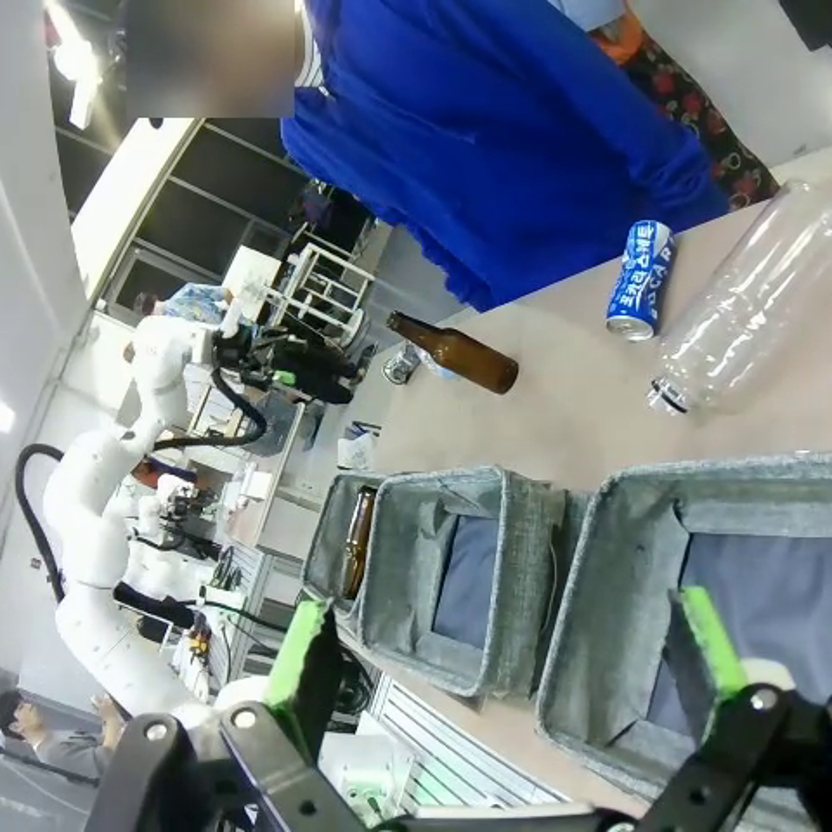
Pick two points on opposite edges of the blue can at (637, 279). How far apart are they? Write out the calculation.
Real span ≈ 4.4 cm
Edge pixels: (621, 275), (662, 285)
Span in the image = √((662 - 621)² + (285 - 275)²) = 42 px
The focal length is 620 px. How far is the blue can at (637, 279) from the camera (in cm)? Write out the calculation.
Distance from the camera = focal length · real span / span in the image = 620 · 4.4 / 42 = 65.0 cm
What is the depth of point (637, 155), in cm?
70.8
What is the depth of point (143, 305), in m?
5.340
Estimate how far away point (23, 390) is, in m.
4.252
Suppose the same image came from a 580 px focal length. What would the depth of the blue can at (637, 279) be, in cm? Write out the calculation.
Distance from the camera = focal length · real span / span in the image = 580 · 4.4 / 42 = 60.8 cm
